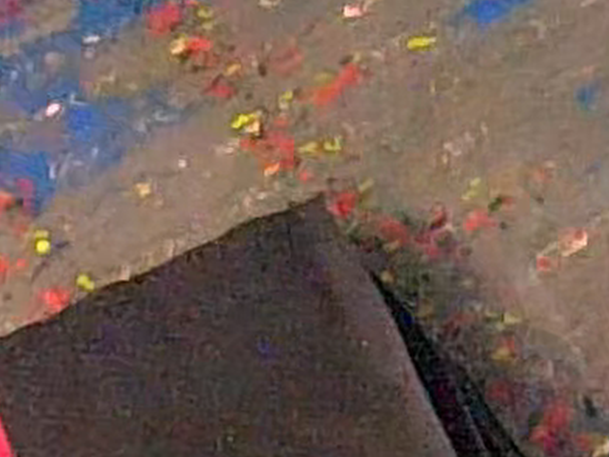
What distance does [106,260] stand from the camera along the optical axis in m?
0.674

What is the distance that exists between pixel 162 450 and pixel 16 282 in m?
0.175

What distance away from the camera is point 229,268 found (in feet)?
1.963

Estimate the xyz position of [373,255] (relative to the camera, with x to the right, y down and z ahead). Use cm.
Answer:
(4.1, 1.5, 63.6)

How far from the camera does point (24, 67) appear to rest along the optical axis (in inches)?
30.79

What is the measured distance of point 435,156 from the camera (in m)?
0.682

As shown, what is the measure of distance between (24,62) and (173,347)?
301 millimetres

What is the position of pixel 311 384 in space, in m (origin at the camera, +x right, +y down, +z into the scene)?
(0.005, 0.077, 0.556)

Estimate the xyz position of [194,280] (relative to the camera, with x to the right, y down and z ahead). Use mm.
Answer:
(-57, 27, 599)

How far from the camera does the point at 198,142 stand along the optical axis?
71.4cm

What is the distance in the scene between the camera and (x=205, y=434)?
1.813 feet

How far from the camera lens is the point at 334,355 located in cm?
56.1

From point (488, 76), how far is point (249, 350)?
263 mm

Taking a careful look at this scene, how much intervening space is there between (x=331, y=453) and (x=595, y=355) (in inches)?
6.15

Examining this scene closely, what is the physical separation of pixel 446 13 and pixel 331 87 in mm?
102

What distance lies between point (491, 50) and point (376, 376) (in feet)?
0.920

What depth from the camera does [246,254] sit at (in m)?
0.600

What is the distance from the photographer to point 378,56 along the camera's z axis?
2.427 feet
